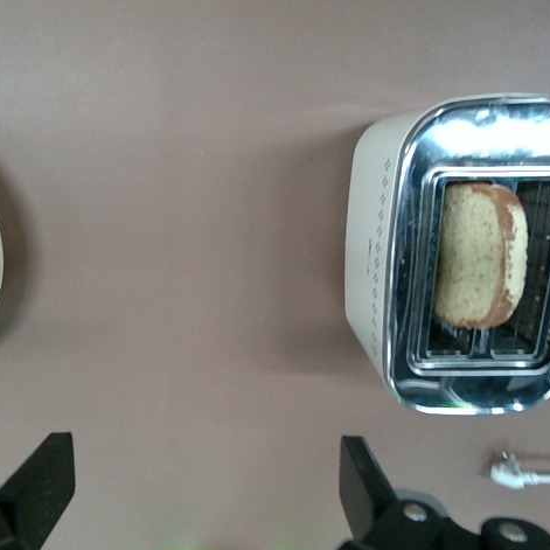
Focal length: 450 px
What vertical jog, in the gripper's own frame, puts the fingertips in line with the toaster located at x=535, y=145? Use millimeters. For the arm to point straight at the toaster located at x=535, y=145, its up/down shift in gripper coordinates is 136 mm up.
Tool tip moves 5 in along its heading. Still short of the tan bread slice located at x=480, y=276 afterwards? yep
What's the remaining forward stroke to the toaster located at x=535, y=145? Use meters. Looks like 0.164 m.
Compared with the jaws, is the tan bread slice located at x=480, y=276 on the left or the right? I'd say right.
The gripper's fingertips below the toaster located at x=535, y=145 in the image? Yep.
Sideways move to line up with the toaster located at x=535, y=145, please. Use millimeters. Best guess: 218 mm to the right.
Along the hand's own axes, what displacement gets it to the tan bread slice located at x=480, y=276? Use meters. It's 0.180 m to the right, 0.045 m up and 0.156 m forward.
